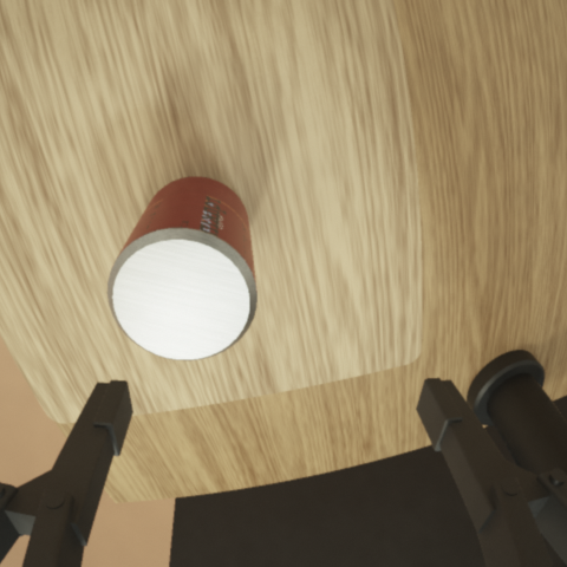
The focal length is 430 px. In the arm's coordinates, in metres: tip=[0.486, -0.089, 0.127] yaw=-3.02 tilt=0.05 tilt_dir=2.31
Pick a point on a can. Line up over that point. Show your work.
Can: at (187, 273)
Where the gripper would land: (250, 200)
Offset right in the image: about -0.033 m
Offset up in the image: about -0.002 m
Image right, in the arm's axes = (cos(yaw), sin(yaw)) = (cos(-3.02), sin(-3.02)) = (-0.993, -0.121)
Image up, in the arm's axes = (-sin(yaw), cos(yaw)) = (0.121, -0.993)
Move = offset right * image right + offset up * image up = -0.033 * (-0.993, -0.121) + (-0.002) * (0.121, -0.993) = (0.033, 0.006) m
Target = tip + move = (0.486, -0.089) + (0.033, 0.006) = (0.519, -0.083) m
Length of the move = sqrt(0.033^2 + 0.006^2) = 0.034 m
Lined up already (within 0.02 m)? 0.034 >= 0.02, so no
